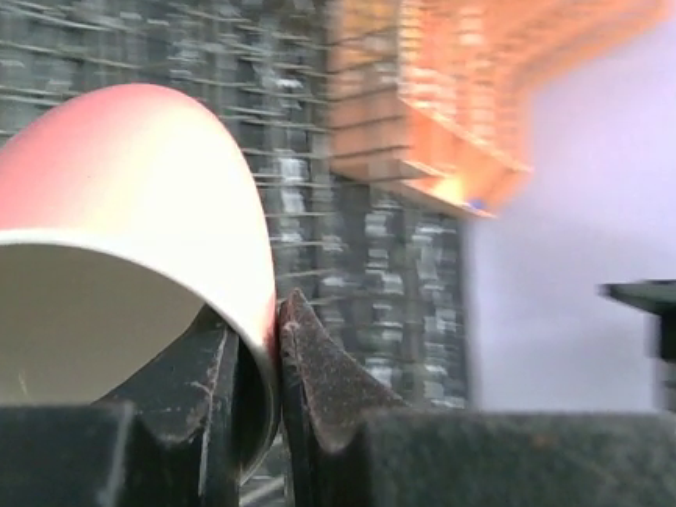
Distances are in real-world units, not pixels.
From the spot at 433,67 to the spot at 71,219 it is 68.0 centimeters.
The distance between the lens and the spot at 156,105 is 13.7 centimeters.
The spot at 22,47 lies at roughly 37.3 centimeters from the camera.
